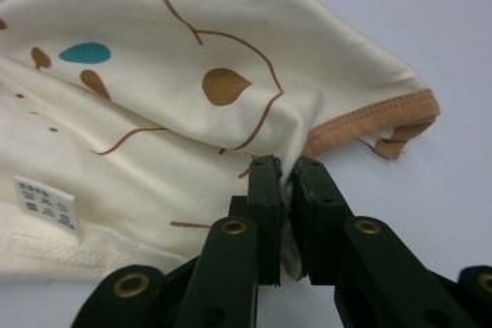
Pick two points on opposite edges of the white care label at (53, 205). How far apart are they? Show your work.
True span ≈ 2.2 cm
Edge pixels: (15, 186), (77, 217)
Span in the image = √((77 - 15)² + (217 - 186)²) = 69 px
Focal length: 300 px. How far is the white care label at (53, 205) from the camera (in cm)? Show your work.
Depth = focal length × true span / span in the image = 300 × 2.2 / 69 = 9.6 cm
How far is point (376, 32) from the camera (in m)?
0.178
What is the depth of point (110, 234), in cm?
9.3
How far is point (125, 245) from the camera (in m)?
0.093
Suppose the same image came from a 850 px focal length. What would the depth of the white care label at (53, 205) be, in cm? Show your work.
Depth = focal length × true span / span in the image = 850 × 2.2 / 69 = 27.1 cm
